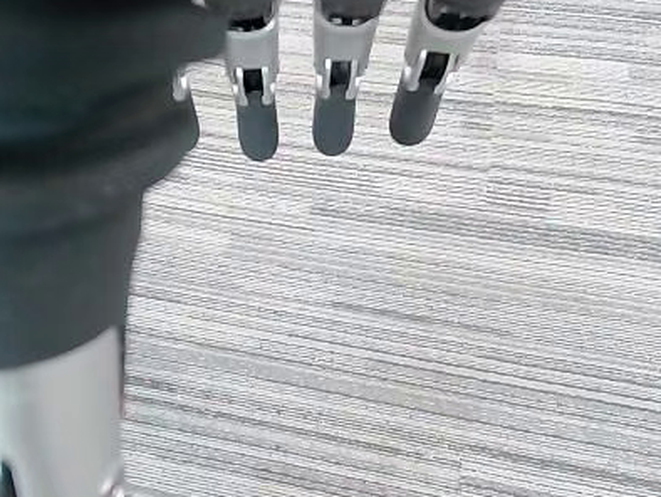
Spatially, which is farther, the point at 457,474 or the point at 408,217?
the point at 408,217

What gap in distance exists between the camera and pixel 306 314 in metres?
0.585

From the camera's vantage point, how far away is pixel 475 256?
630mm

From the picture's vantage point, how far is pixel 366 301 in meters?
0.598

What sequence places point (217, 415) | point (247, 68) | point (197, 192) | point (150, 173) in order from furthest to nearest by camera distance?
point (197, 192) → point (217, 415) → point (247, 68) → point (150, 173)

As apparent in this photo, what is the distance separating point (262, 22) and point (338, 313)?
1.514ft

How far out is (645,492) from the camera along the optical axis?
1.801ft

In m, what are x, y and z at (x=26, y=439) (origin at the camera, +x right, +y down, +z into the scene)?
(-0.041, 0.026, 0.064)

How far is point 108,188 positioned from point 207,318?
0.531 metres

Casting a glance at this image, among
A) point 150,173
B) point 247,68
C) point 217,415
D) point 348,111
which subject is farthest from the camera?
point 217,415

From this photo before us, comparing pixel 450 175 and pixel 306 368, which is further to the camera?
pixel 450 175

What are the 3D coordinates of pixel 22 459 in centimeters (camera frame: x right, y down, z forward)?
(-4.2, 2.9, 6.5)

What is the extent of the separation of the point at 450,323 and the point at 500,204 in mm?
157

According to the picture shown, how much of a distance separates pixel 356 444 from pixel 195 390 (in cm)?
17.5

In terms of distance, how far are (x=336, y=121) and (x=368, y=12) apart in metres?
0.053

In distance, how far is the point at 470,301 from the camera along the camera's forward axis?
60.9 cm

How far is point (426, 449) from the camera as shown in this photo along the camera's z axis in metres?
0.541

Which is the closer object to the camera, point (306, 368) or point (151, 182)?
point (151, 182)

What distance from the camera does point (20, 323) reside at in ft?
0.190

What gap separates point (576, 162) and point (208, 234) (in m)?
0.432

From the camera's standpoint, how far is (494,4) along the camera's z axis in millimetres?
120

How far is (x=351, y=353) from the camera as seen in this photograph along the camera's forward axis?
1.877ft

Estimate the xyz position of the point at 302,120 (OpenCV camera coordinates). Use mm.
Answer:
(-37, -160, 685)
